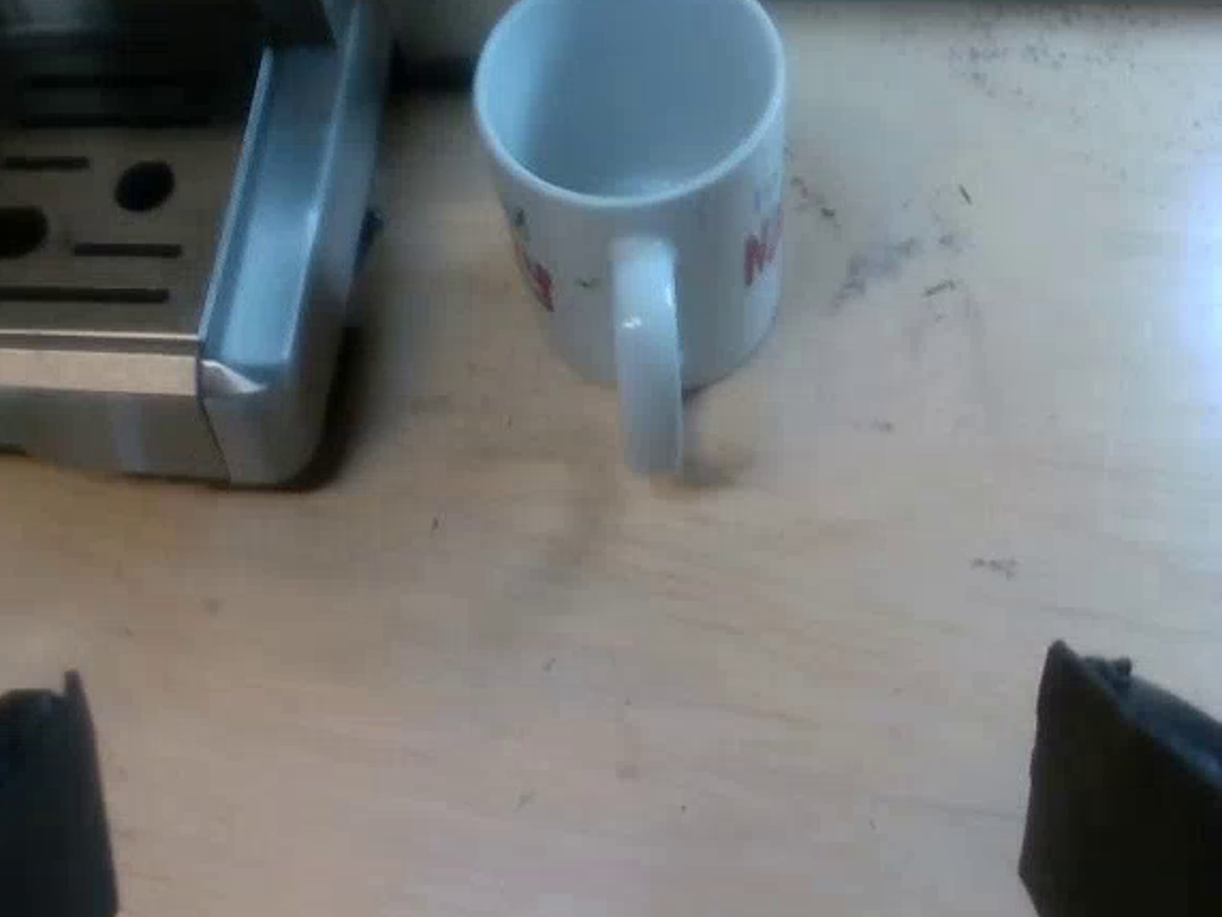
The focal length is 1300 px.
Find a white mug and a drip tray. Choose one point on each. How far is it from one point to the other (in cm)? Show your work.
White mug: at (635, 161), depth ≈ 40.6 cm
Drip tray: at (272, 249), depth ≈ 38.4 cm
Gap across the image ≈ 11.2 cm
Depth gap = 40.6 - 38.4 = 2.2 cm
Distance = √(gap across the image² + depth gap²) = √(11.2² + 2.2²) = 11.4 cm
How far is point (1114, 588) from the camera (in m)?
0.365
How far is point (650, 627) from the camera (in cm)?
37.9
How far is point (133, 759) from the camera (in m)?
0.384
